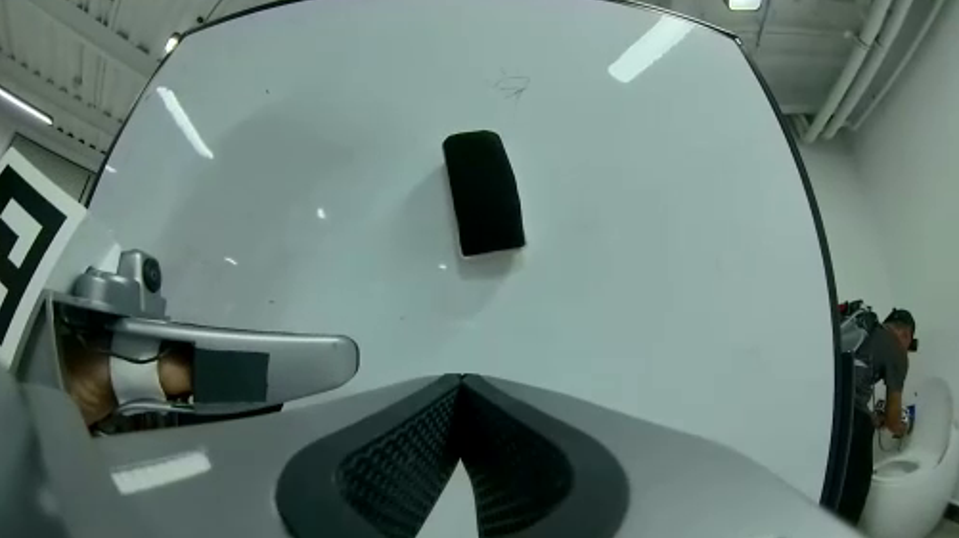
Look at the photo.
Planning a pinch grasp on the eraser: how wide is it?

Looks like 5.4 cm.

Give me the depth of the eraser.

About 23.7 cm from the camera.

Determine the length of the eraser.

My estimate is 10.8 cm.

